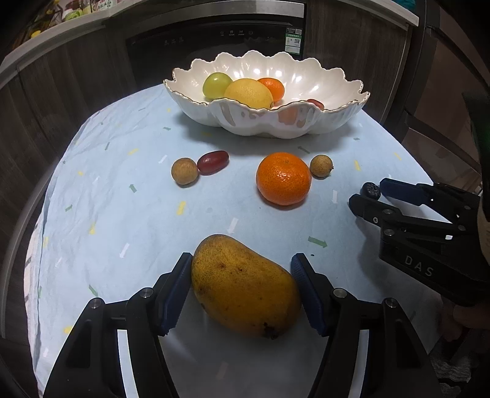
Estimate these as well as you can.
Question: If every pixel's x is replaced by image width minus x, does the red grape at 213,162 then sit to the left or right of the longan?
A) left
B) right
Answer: B

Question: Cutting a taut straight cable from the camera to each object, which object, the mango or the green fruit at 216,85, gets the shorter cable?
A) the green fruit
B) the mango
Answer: B

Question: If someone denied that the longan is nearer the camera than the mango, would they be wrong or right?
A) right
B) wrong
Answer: A

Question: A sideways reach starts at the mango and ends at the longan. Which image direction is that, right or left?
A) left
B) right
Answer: B

